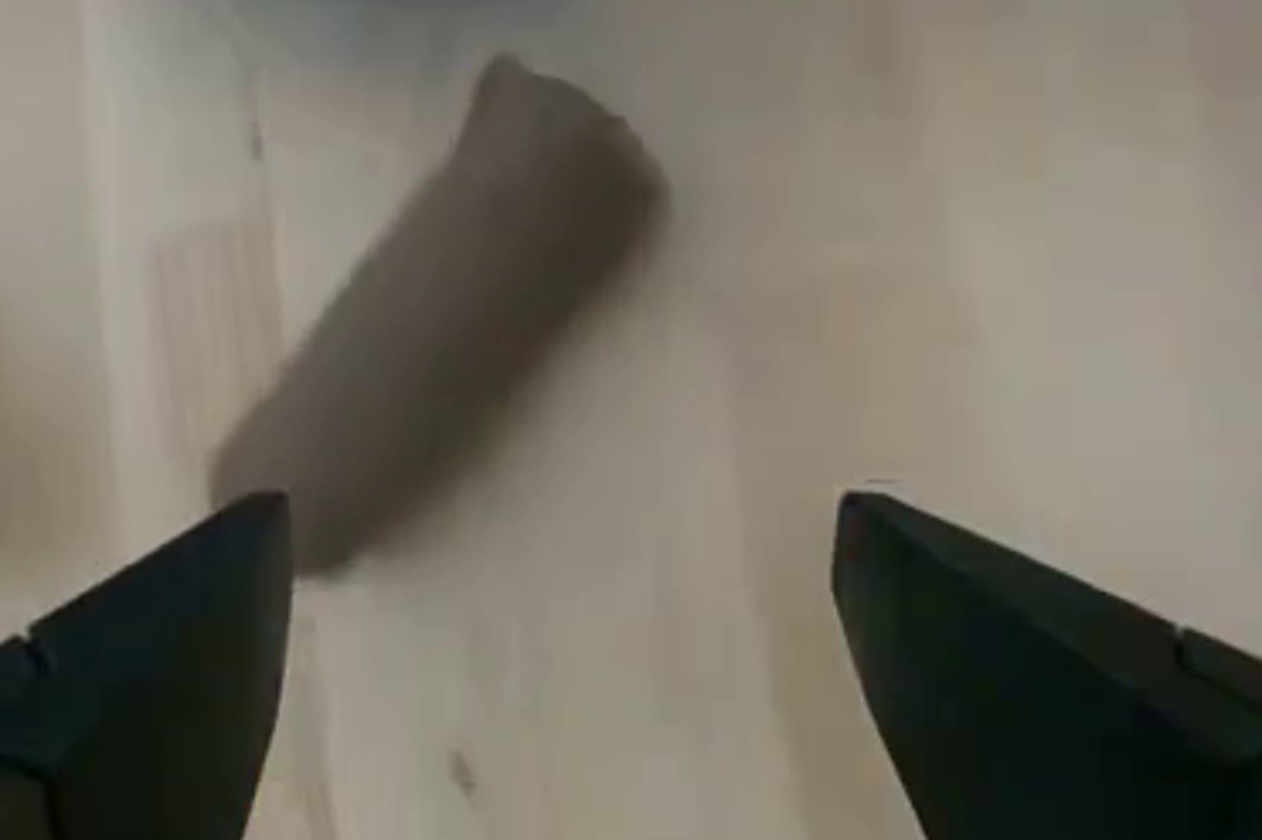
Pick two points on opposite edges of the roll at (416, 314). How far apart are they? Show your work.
Physical size ≈ 4.7 cm
Endpoints: (353, 270), (528, 394)
Size in the image = sqrt((528 - 353)^2 + (394 - 270)^2) = 214 px
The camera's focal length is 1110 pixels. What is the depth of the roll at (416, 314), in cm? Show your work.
Distance from the camera = focal length * physical size / size in the image = 1110 * 4.7 / 214 = 24.4 cm
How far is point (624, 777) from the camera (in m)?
0.214
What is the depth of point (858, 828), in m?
0.200
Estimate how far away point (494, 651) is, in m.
0.226
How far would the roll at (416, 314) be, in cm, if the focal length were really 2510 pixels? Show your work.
Distance from the camera = focal length * physical size / size in the image = 2510 * 4.7 / 214 = 55.1 cm
